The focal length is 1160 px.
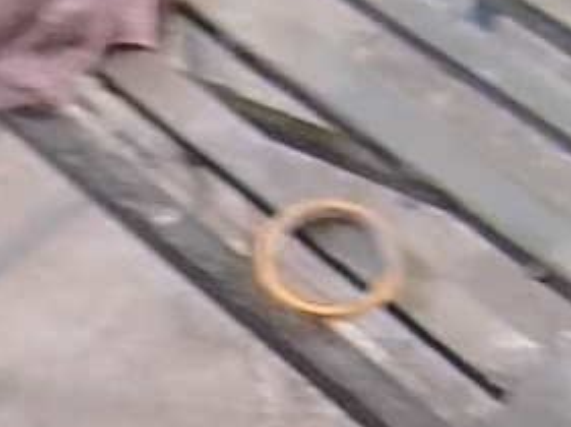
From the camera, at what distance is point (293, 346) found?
0.719m

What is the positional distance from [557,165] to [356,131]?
0.474ft

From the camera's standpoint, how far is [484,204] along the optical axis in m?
0.791

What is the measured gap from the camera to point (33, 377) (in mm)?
1430

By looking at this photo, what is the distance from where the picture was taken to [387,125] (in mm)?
820

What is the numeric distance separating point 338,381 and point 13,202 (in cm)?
80.6

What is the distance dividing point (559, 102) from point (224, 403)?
72.2 centimetres

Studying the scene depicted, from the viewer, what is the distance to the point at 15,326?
143.0 centimetres

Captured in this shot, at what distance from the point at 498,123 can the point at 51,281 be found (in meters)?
0.794

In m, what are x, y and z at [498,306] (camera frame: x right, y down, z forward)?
(0.136, 0.059, 0.732)

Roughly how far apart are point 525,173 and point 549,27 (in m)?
0.156

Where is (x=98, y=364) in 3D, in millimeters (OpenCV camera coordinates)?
(-231, 188, 1442)

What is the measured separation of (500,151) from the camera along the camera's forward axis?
2.588ft

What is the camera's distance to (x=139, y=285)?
1451 mm

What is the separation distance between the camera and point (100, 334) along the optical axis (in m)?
1.447

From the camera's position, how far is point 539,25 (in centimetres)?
88.4

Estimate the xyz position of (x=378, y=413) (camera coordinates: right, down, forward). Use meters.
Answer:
(0.057, 0.121, 0.697)
